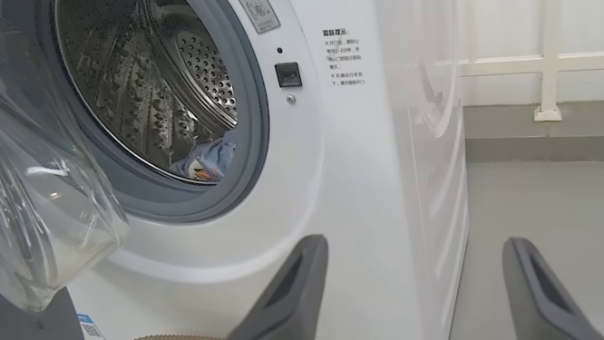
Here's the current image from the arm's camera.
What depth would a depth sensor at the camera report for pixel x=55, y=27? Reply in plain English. It's roughly 557 millimeters from the lens.
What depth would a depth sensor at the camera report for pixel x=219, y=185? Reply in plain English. It's roughly 497 millimeters from the lens.
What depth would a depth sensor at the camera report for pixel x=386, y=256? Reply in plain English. It's roughly 428 millimeters from the lens.
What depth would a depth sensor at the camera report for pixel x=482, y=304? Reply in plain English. It's roughly 648 millimeters from the lens.
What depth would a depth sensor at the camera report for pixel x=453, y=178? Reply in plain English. It's roughly 605 millimeters from the lens.
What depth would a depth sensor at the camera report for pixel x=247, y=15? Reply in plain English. It's roughly 389 millimeters from the lens.
